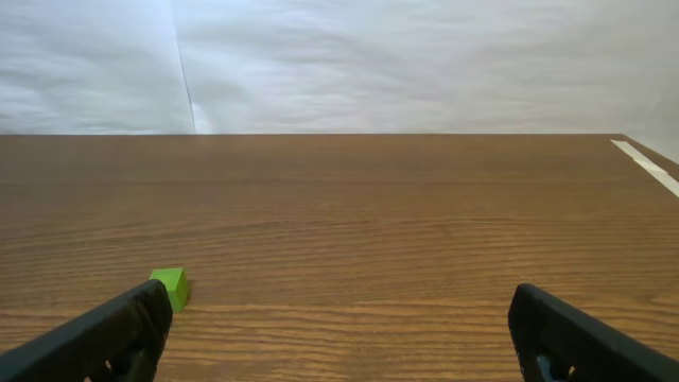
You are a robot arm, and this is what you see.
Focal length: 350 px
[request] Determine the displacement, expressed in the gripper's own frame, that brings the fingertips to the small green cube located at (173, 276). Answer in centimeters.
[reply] Left: 14.6 centimeters / down: 13.2 centimeters / forward: 15.6 centimeters
